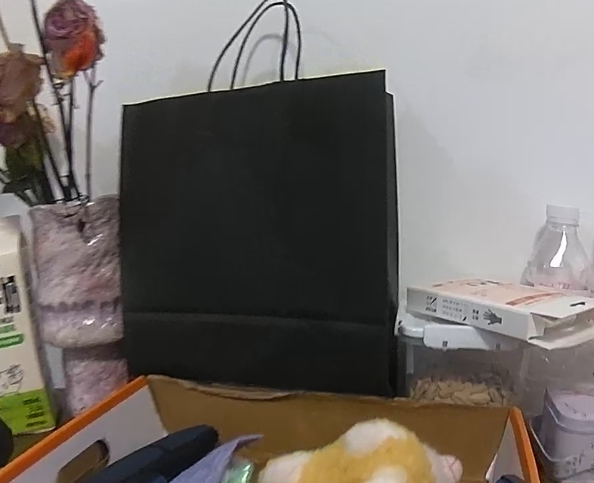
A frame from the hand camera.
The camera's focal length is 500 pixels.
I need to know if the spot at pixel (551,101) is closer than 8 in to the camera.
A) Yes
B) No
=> B
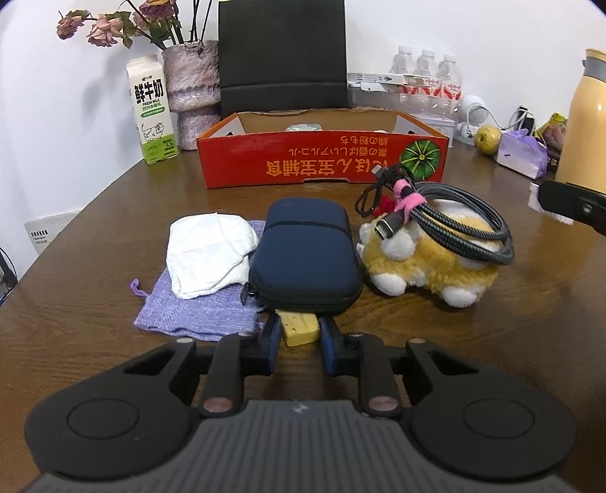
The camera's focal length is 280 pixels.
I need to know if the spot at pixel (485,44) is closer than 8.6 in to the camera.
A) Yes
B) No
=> B
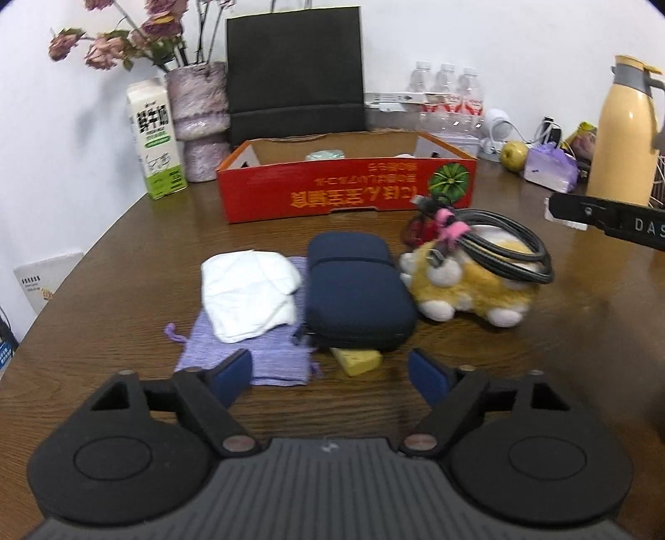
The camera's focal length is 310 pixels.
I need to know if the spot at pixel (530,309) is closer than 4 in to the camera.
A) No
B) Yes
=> A
